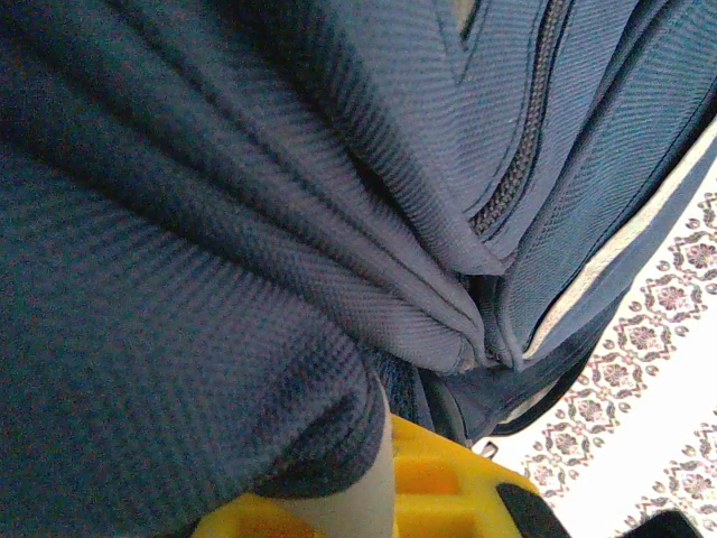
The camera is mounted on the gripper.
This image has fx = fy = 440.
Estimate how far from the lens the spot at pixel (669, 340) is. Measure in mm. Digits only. 534
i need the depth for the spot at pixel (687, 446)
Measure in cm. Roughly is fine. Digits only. 52
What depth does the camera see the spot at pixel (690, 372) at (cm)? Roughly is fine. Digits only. 52
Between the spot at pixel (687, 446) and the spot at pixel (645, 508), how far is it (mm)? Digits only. 95
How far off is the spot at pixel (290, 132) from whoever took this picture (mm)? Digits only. 74
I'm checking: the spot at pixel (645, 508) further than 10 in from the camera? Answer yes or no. yes
